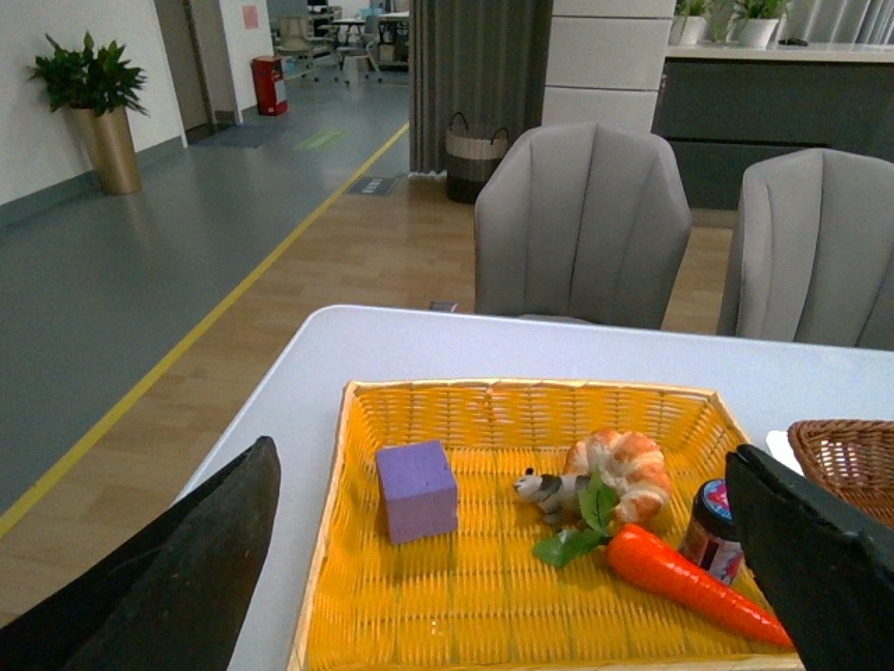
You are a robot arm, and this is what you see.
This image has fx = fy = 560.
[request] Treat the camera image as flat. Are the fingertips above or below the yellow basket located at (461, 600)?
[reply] Above.
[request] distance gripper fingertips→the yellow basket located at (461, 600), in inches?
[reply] 14.8 inches.
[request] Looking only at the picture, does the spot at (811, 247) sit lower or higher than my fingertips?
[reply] Higher.
